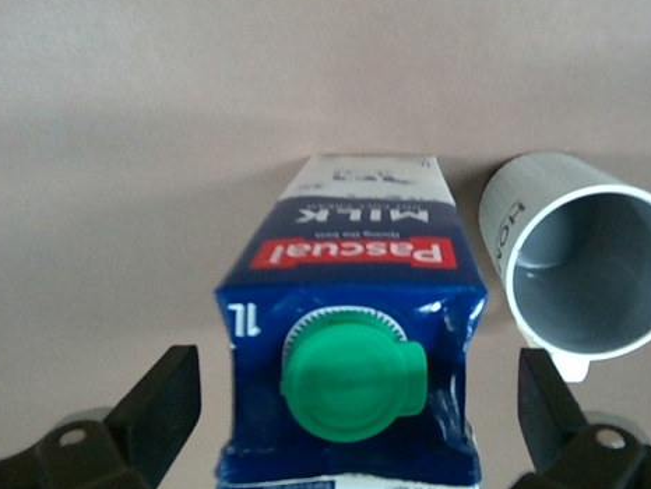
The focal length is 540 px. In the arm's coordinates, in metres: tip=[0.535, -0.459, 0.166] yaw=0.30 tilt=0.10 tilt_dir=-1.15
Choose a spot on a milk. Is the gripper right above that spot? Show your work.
Milk: at (354, 252)
Where the gripper would land: (358, 379)
Offset right in the picture: about 0.001 m
Offset up in the picture: about 0.040 m
Picture right, in the arm's axes = (cos(yaw), sin(yaw)) = (cos(0.30), sin(0.30)) = (0.955, 0.296)
Picture up, in the arm's axes = (-sin(yaw), cos(yaw)) = (-0.296, 0.955)
Move = offset right * picture right + offset up * picture up = 0.001 * (0.955, 0.296) + 0.040 * (-0.296, 0.955) = (-0.011, 0.038) m
Goal = tip + move = (0.535, -0.459) + (-0.011, 0.038) = (0.524, -0.421) m
Distance to move = sqrt((-0.011)^2 + 0.038^2) = 0.040 m
Lined up (within 0.02 m)? 0.040 >= 0.02, so no
